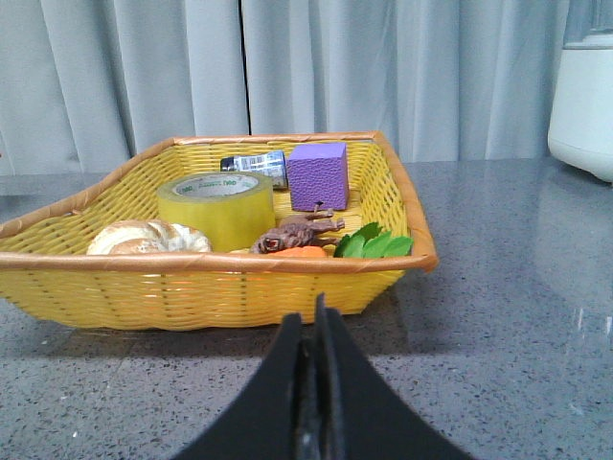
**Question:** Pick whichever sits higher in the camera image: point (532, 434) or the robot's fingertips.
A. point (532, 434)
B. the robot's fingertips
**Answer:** B

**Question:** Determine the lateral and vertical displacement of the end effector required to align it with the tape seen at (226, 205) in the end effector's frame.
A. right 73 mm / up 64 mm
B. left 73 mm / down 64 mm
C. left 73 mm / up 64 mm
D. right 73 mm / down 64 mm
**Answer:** B

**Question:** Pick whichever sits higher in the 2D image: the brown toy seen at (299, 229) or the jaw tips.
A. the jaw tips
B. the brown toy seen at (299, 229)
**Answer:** B

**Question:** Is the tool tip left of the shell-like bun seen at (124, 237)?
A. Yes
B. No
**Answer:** B

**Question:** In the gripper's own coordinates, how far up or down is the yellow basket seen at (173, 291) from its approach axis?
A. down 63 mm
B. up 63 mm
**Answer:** A

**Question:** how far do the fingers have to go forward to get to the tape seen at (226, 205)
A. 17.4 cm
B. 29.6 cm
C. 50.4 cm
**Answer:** B

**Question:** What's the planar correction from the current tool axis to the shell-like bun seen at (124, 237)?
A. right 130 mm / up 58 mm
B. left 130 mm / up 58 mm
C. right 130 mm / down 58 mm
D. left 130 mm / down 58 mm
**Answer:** D

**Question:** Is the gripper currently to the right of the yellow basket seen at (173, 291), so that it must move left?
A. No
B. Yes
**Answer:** B

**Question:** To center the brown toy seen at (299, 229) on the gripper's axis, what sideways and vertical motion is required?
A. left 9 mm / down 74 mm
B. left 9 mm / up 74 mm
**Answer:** A

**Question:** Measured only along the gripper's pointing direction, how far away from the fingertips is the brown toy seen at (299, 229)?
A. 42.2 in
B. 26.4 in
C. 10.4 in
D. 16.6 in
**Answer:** C

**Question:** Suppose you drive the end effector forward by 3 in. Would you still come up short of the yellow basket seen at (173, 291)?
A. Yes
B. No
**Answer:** A

